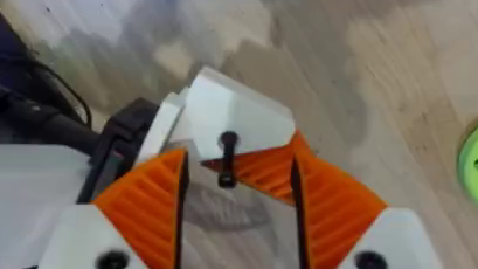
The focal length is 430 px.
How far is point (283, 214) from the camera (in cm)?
41.2
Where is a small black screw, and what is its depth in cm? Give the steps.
Position in the image: (228, 158)
Edge pixels: (227, 187), (228, 131)
Size in the image = sqrt((228 - 227)**2 + (187 - 131)**2) = 56 px
Actual size ~ 2.7 cm
Depth = focal length * actual size / size in the image = 430 * 2.7 / 56 = 20.7 cm
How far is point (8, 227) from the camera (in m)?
0.172
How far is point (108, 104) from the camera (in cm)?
39.1
